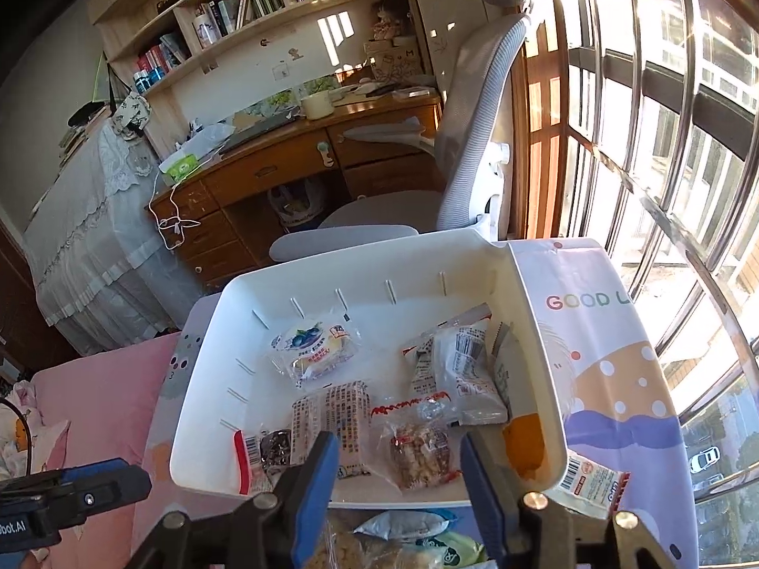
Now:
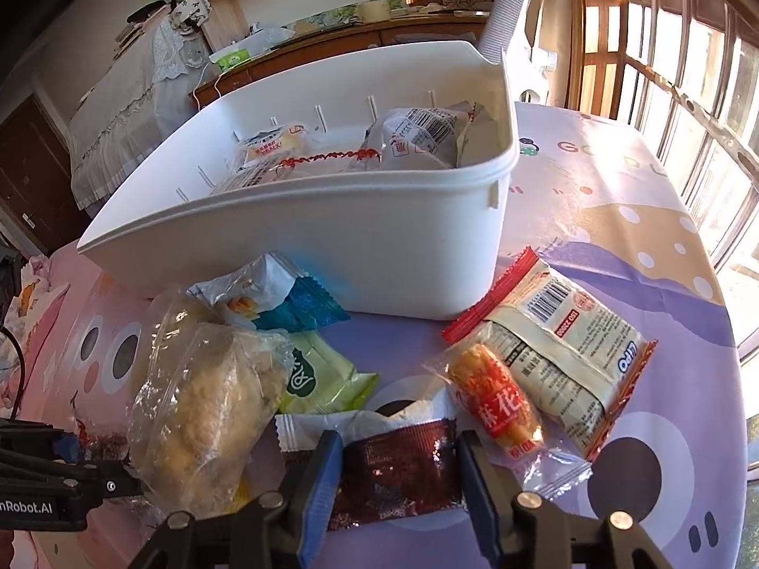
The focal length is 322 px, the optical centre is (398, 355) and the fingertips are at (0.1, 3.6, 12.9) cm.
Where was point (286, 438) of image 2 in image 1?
out of view
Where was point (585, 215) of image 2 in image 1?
[578, 384]
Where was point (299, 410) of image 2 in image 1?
out of view
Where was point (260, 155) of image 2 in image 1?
[312, 363]
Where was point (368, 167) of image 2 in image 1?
[445, 412]
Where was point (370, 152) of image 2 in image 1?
[442, 394]
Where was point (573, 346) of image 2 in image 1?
[584, 497]
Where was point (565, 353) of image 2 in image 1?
[581, 503]
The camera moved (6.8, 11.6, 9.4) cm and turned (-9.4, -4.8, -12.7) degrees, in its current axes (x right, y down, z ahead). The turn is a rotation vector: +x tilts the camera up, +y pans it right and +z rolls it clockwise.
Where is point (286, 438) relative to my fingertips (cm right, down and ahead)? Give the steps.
Same point in image 1: out of view, so can't triangulate
Depth by eye ≈ 11.7 cm
Right of the camera ≈ -4.4 cm
Down from the camera ≈ 3.2 cm
Offset = (right, down, depth) - fingertips = (-4.4, 3.2, 11.7) - (0.1, 3.6, 12.9) = (-4.5, -0.4, -1.2) cm
If I closed now, would that point be between the fingertips? maybe
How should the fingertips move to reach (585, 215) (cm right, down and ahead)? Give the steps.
Same point in image 1: (578, 384)
Lens distortion: too large to triangulate
Depth by eye ≈ 17.1 cm
Right of the camera ≈ 12.2 cm
Down from the camera ≈ -9.2 cm
Offset = (right, down, depth) - fingertips = (12.2, -9.2, 17.1) - (0.1, 3.6, 12.9) = (12.1, -12.8, 4.2) cm
If I closed now, would that point be between the fingertips? no
